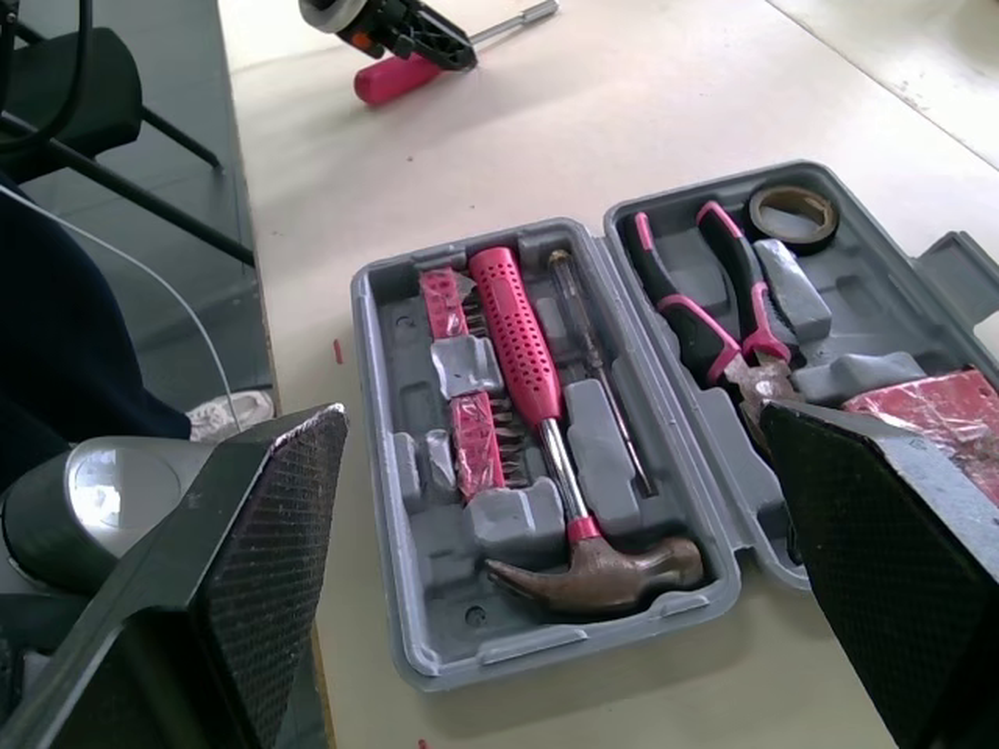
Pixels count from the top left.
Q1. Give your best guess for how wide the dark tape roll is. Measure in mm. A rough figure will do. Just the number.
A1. 44

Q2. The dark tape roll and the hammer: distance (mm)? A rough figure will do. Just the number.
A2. 150

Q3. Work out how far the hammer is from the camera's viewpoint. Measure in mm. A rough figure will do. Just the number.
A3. 261

